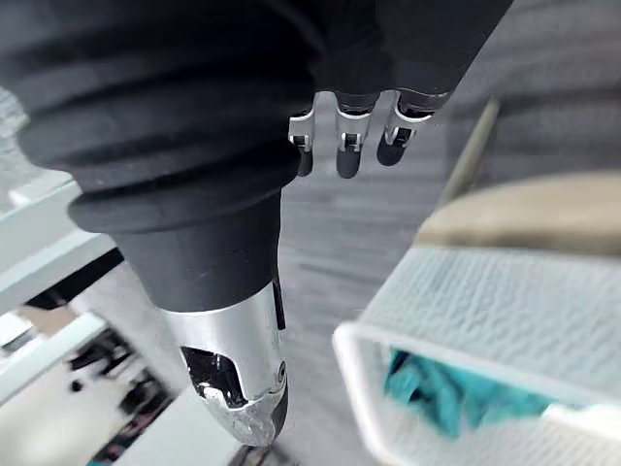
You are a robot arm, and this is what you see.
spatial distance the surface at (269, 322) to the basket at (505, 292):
0.205 m.
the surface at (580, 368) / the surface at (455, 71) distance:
0.180 m.
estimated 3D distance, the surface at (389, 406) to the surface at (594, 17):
0.623 m.
